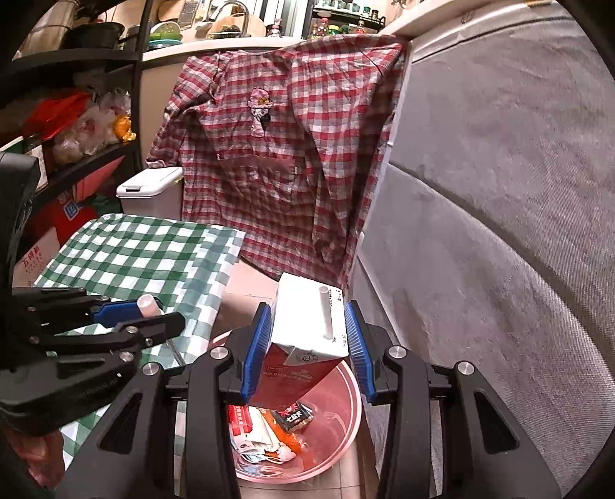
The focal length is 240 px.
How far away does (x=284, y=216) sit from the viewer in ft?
2.341

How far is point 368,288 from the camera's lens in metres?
0.406

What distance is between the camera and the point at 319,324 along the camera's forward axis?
0.109m

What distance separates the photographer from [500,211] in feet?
0.457

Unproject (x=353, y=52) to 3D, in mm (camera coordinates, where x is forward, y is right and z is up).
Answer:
(367, 99, 430)

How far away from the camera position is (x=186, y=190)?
77.5cm

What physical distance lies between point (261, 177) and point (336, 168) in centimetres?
31.2

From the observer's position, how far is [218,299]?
360mm

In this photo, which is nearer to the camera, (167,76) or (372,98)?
(372,98)

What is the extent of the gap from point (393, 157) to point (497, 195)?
0.245 m

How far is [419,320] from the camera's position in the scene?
243 millimetres

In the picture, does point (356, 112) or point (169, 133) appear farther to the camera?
point (169, 133)

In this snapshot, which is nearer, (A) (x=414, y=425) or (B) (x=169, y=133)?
(A) (x=414, y=425)

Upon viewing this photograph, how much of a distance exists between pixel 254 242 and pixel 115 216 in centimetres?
49.6

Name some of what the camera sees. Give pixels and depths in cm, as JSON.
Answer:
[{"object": "table", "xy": [127, 261], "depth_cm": 37.7}, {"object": "carton", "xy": [307, 326], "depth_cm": 10.7}, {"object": "white straw", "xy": [326, 313], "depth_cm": 11.5}, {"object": "bin", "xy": [346, 387], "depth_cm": 30.7}]

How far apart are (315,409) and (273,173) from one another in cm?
60.5

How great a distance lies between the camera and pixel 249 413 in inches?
14.81

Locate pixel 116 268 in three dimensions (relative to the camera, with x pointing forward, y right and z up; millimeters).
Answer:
(354, -378, -33)
